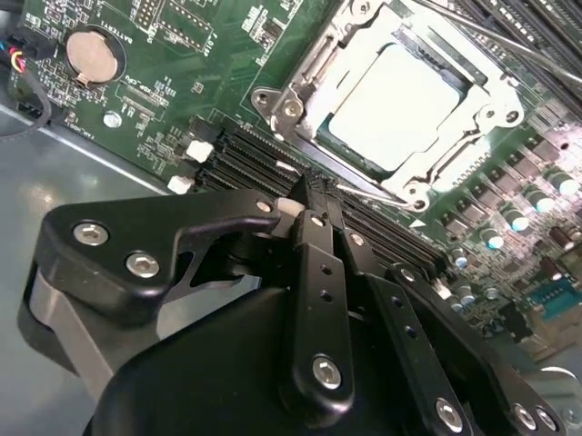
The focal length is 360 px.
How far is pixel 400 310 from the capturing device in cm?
9.0

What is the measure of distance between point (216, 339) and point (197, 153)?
10.2 centimetres

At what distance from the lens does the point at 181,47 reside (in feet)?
0.477

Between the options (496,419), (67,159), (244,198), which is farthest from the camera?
(67,159)

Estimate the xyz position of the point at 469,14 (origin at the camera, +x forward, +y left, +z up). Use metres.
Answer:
(0.133, -0.067, 0.076)

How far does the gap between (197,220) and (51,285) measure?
0.034m

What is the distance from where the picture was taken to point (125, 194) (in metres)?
0.165

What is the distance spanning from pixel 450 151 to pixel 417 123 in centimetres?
2.3

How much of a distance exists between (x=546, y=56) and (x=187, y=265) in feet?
0.511

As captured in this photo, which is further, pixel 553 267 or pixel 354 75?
pixel 553 267

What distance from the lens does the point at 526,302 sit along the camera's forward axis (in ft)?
0.722

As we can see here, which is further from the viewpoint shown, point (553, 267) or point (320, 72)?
point (553, 267)

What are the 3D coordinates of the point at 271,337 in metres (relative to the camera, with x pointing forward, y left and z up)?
(0.073, 0.004, -0.025)

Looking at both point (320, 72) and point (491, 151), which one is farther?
point (491, 151)

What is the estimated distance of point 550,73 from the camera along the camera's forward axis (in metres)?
0.144

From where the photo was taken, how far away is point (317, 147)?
0.162 m

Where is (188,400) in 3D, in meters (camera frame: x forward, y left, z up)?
(0.054, 0.015, -0.028)

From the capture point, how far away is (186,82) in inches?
6.03

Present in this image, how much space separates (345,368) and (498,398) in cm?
4.1

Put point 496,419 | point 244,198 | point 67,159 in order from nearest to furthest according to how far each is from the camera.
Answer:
point 496,419 < point 244,198 < point 67,159

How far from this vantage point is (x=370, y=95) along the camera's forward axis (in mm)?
145

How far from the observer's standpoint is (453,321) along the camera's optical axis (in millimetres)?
104

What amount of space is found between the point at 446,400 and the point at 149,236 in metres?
0.068
